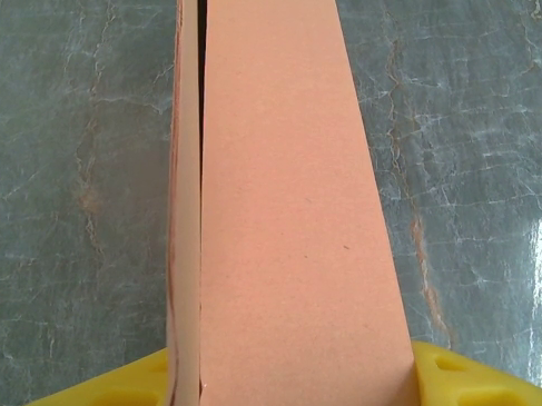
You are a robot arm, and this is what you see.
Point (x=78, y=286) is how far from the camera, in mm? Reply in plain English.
The estimated depth of point (x=78, y=286) from the camera is 216 mm.
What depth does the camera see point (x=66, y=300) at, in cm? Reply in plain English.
Measured from the camera, point (x=66, y=300) is 21.4 cm away.
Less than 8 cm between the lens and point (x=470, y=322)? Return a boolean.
false
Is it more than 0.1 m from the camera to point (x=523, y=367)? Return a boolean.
true
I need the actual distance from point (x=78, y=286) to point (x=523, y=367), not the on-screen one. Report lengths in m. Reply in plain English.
Going straight from point (x=78, y=286) to point (x=523, y=367) covers 0.207 m.
